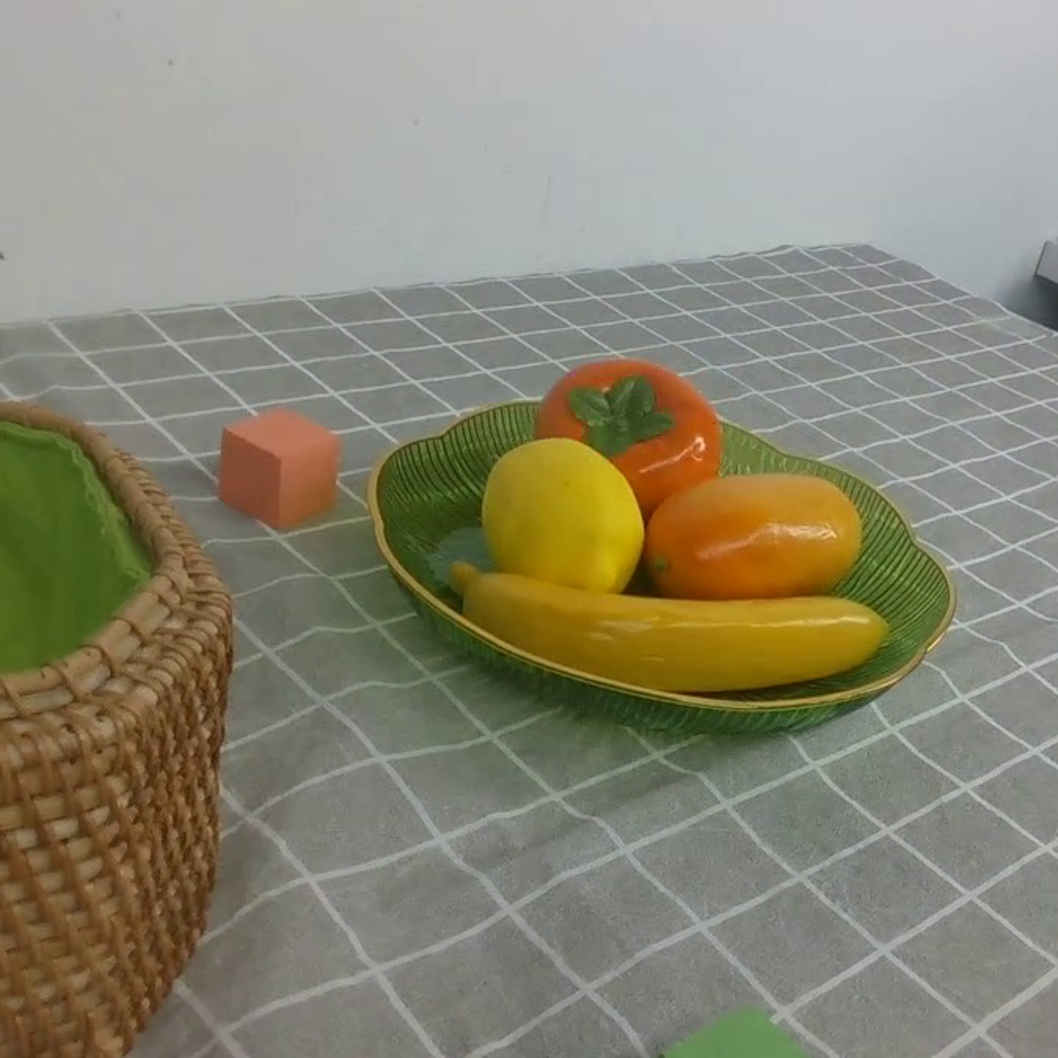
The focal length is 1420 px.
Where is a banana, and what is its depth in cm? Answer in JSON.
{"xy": [645, 641], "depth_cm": 54.0}
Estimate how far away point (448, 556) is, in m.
0.618
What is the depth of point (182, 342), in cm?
77.5
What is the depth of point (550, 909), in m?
0.465
